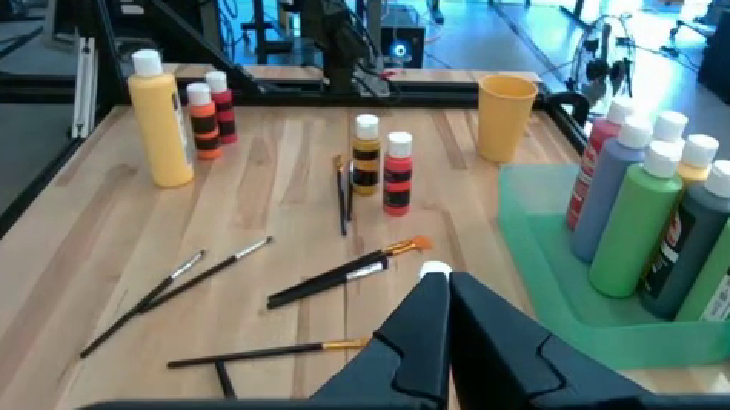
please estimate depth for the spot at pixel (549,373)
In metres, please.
That's 0.061m.
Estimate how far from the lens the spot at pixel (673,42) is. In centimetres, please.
The spot at pixel (673,42) sits about 365.8cm away.
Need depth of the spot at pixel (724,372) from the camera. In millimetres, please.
I'd say 410mm.
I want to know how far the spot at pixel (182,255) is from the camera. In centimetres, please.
Somewhere near 53.4cm.
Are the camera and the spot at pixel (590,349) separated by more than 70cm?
no
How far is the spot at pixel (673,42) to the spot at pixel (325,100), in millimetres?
The distance is about 3904mm.
